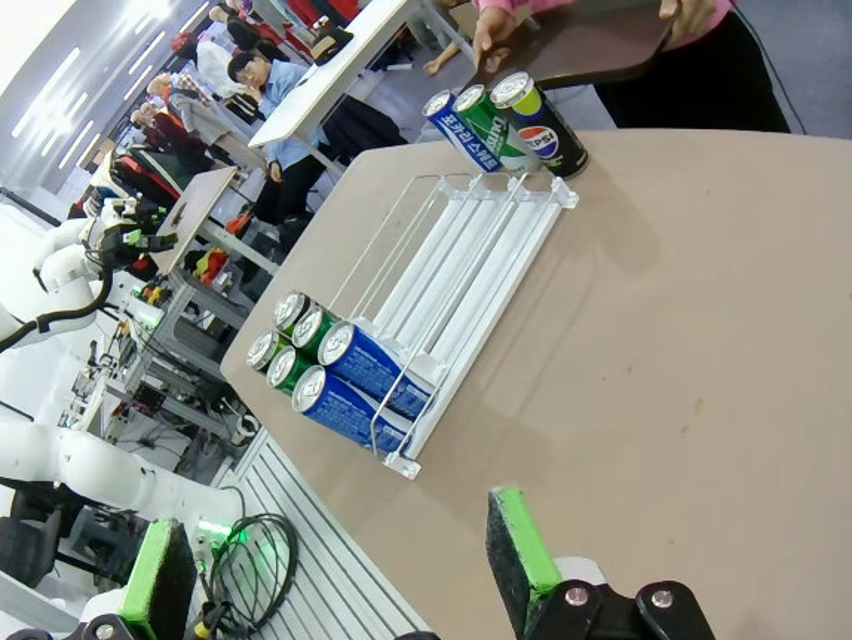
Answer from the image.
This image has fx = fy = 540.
If you measured straight from the green can located at (490, 125) to the blue can located at (322, 397) with a ruler, what would you get?
Options: 0.376 meters | 0.536 meters | 1.089 meters | 0.764 meters
0.376 meters
Along whichever side is longest, how long is the blue can located at (322, 397)?
Options: 0.263 meters | 0.128 meters
0.128 meters
Find the depth of the green can located at (490, 125).
Options: 0.352 meters | 0.211 meters | 0.983 meters | 0.589 meters
0.589 meters
